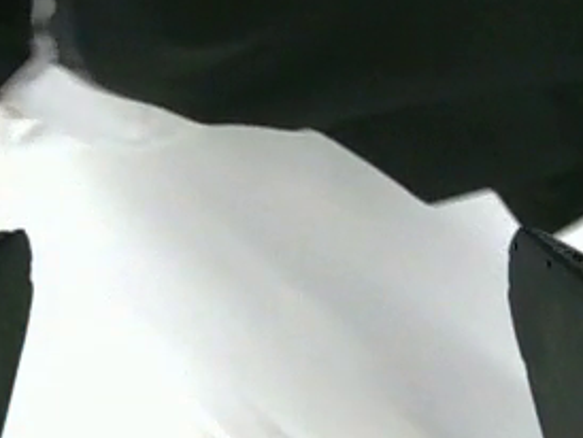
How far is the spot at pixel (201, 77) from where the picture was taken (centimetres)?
The spot at pixel (201, 77) sits about 24.5 cm away.
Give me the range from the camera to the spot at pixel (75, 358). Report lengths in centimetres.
Looks like 43.9 cm.
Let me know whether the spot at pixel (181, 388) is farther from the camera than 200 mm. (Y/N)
Y
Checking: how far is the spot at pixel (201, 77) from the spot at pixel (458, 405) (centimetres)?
20.8 cm
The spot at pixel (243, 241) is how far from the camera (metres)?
0.376 m or so.
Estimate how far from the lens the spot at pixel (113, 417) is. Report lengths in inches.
Around 17.7 in.
